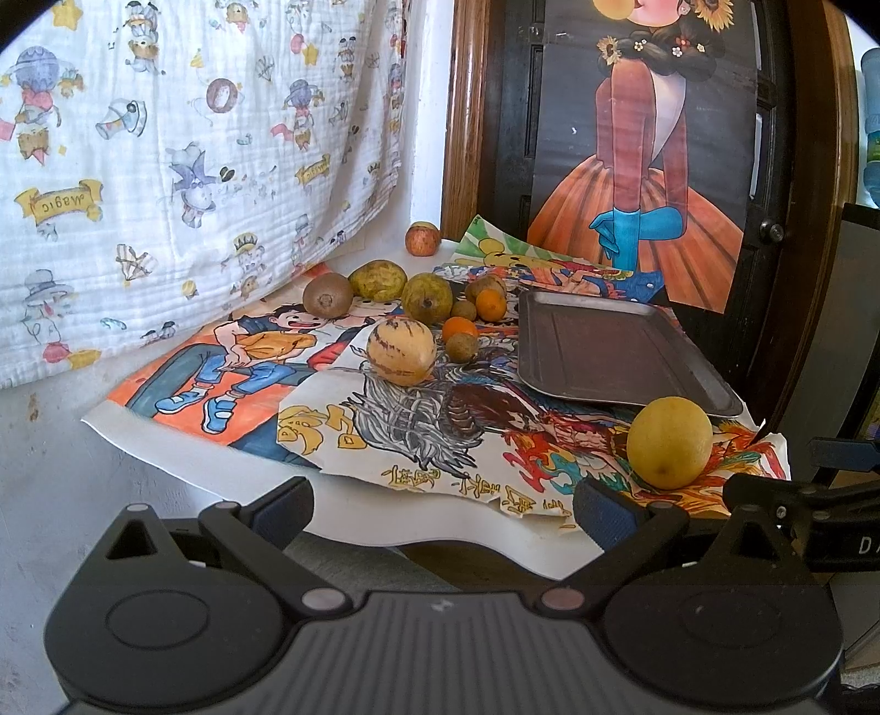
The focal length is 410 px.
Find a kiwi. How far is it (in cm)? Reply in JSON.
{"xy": [328, 296], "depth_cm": 40.3}
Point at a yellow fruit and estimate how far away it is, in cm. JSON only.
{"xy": [670, 435], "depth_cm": 20.5}
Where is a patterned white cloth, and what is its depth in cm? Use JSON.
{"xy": [191, 152], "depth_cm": 24.9}
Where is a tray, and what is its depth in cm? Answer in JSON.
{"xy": [584, 348], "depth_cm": 40.5}
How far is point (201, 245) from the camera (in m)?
0.292
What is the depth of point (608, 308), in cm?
52.5
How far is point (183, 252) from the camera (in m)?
0.275
